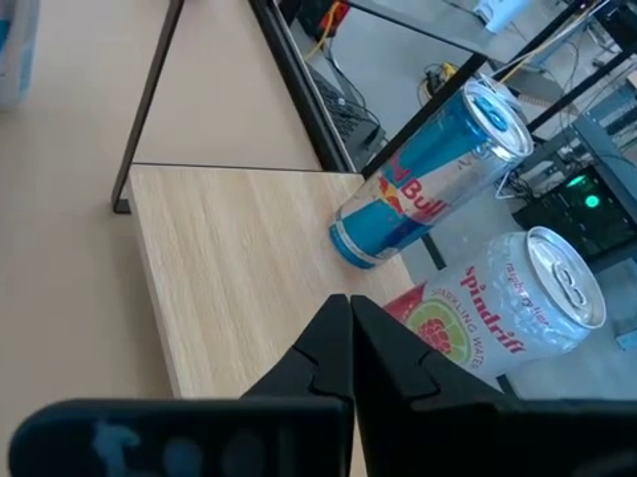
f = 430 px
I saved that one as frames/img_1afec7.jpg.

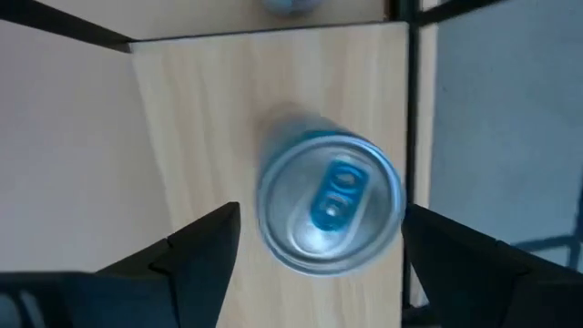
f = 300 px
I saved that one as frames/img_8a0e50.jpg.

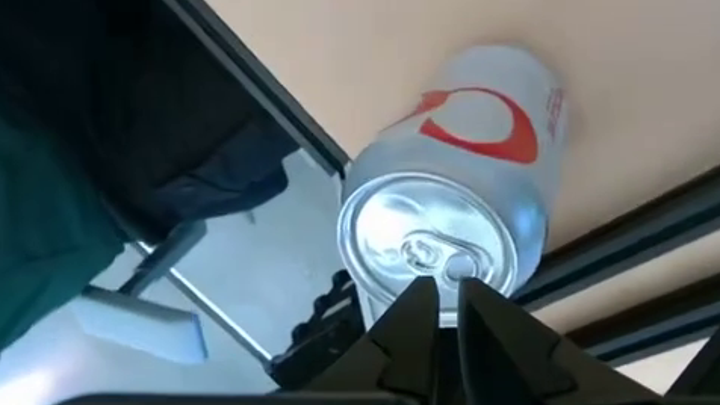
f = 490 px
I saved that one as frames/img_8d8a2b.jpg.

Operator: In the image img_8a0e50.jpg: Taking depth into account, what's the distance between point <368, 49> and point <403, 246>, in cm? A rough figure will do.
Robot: 18
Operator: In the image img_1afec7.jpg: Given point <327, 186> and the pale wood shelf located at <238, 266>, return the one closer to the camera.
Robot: pale wood shelf located at <238, 266>
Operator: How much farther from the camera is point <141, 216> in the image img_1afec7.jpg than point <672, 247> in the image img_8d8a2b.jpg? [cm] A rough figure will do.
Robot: 6
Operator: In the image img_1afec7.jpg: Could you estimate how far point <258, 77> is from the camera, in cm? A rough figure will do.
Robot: 47
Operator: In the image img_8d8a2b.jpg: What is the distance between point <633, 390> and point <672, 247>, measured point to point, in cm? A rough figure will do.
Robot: 16
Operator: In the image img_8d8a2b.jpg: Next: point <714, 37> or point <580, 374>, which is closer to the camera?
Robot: point <580, 374>
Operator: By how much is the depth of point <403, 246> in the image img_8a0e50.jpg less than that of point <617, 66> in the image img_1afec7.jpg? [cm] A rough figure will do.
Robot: 225
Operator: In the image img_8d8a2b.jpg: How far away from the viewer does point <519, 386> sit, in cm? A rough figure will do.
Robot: 7
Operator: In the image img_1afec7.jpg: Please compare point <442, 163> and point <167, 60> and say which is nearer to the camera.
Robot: point <442, 163>
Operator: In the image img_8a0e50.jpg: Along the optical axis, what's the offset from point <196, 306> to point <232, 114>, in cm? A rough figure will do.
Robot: 15
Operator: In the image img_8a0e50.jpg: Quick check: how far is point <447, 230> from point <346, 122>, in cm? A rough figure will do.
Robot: 16
